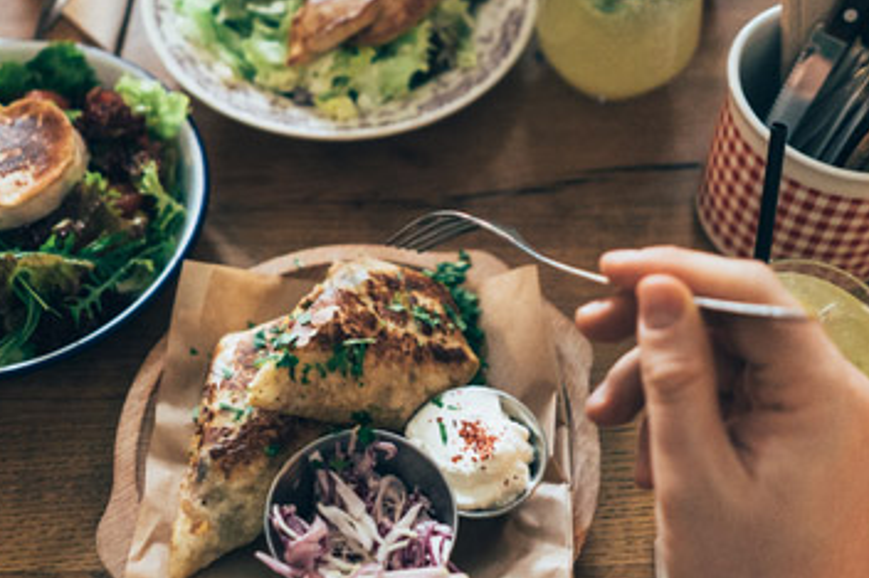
Question: closest to cam between the brown parchment paper @ 480,544 and the silver fork @ 465,221?
(a) the brown parchment paper (b) the silver fork
Answer: a

Question: How long is the silver fork @ 465,221 in actual size?
(a) 311 mm (b) 211 mm (c) 144 mm
Answer: b

